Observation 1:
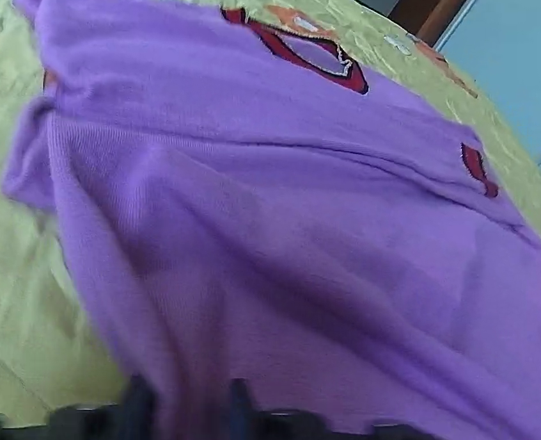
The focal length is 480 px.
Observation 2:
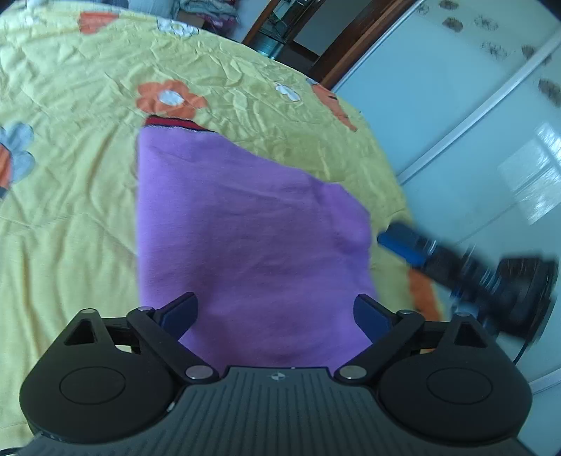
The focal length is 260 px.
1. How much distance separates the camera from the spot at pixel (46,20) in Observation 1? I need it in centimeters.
Depth: 25.5 cm.
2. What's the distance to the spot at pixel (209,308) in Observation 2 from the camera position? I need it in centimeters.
Roughly 15.7 cm from the viewpoint.
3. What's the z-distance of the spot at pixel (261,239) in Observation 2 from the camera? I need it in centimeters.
Maybe 20.6 cm.
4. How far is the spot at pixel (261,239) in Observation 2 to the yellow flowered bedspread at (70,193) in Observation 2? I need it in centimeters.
My estimate is 16.0 cm.
